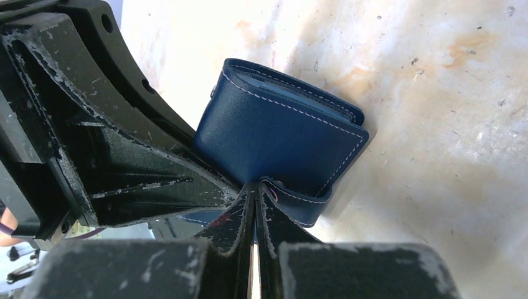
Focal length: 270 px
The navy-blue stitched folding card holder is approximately 0.07 m in width.
